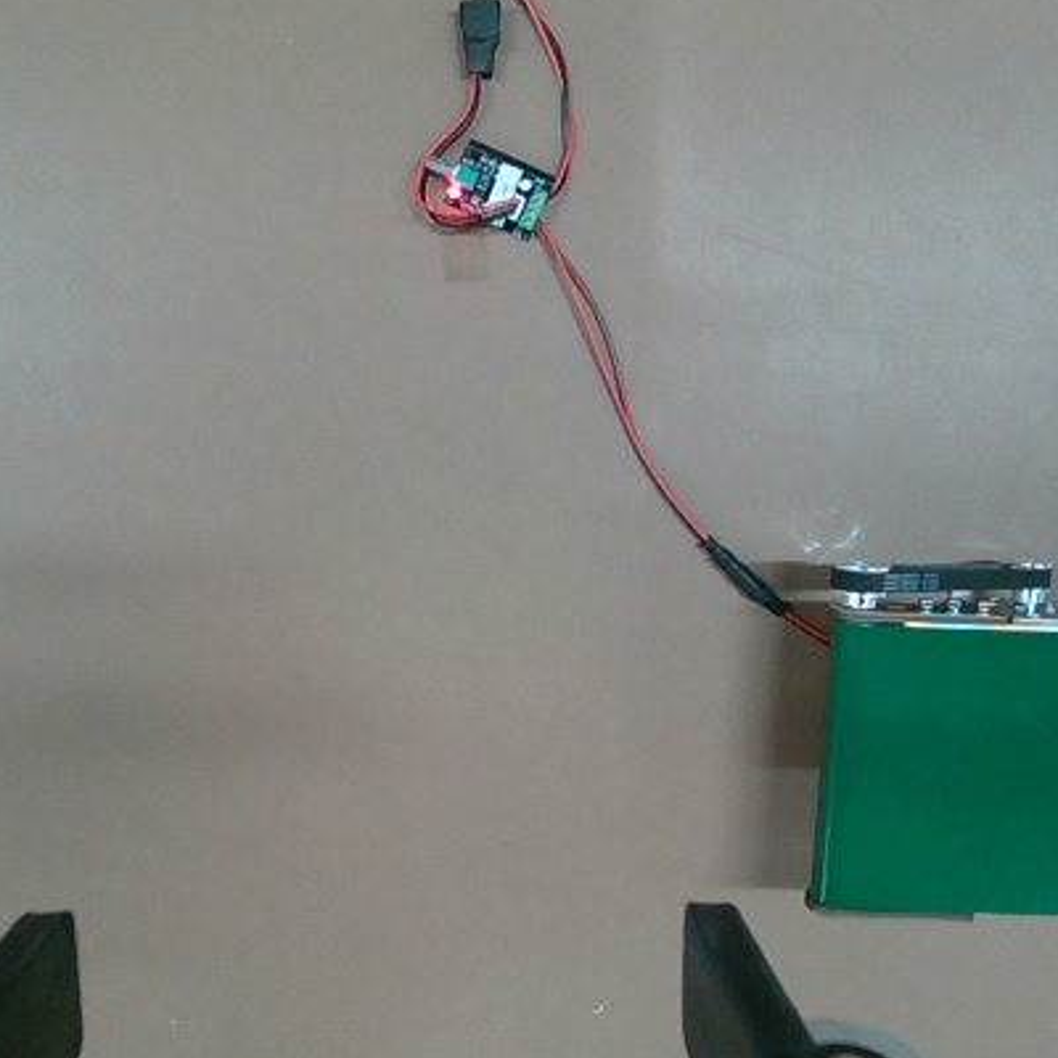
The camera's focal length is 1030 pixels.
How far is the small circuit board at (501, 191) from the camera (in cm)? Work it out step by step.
True size ~ 4.9 cm
Opposite edges: (456, 171), (543, 210)
Size in the image = sqrt((543 - 456)**2 + (210 - 171)**2) = 95 px
Depth = focal length * true size / size in the image = 1030 * 4.9 / 95 = 53.1 cm
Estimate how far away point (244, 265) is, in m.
0.543
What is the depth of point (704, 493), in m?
0.558
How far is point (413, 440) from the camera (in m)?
0.555
